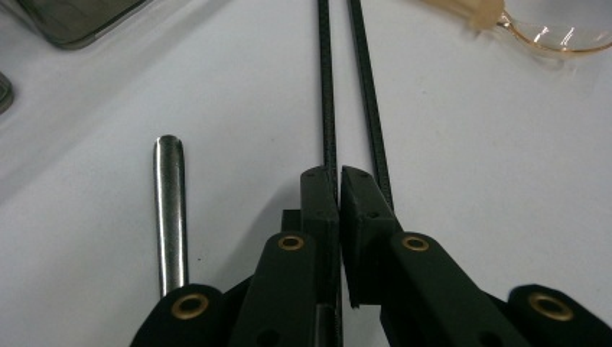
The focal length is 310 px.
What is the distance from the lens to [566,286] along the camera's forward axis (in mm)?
109

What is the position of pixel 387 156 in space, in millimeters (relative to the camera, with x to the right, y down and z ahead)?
(33, -7, 126)

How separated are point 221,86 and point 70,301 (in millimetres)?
93

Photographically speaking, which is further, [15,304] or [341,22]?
[341,22]

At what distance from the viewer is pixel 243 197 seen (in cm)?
11.3

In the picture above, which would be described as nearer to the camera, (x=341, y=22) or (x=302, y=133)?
(x=302, y=133)

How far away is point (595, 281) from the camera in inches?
4.36

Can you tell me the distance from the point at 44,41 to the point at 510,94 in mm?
212

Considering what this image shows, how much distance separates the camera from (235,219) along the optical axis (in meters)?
0.11

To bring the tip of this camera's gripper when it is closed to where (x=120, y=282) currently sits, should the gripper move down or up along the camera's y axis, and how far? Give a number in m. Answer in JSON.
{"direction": "down", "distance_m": 0.027}

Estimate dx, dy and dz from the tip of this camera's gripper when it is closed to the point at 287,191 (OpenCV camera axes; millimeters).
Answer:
(-16, -1, 2)

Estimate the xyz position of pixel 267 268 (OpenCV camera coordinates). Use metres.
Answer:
(-0.007, 0.018, 0.061)

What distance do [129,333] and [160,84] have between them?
94mm

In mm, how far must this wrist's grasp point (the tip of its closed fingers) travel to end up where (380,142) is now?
32

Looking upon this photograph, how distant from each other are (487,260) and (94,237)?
13.5 centimetres

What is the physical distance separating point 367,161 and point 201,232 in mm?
67

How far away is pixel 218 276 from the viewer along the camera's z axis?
10.1cm

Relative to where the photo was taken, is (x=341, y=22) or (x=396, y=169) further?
(x=341, y=22)

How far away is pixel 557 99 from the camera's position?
0.485 feet

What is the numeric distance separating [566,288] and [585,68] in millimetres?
118

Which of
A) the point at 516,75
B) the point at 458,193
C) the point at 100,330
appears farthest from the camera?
the point at 516,75

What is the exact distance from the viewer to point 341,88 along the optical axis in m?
0.14

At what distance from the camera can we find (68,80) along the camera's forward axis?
129 mm

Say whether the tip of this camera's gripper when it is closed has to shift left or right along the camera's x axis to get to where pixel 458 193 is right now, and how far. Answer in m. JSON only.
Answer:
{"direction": "right", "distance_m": 0.050}

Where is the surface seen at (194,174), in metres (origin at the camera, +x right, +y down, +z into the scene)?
(-0.041, 0.000, 0.116)

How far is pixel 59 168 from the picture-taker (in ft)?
0.37

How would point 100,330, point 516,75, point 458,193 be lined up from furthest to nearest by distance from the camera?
point 516,75
point 458,193
point 100,330
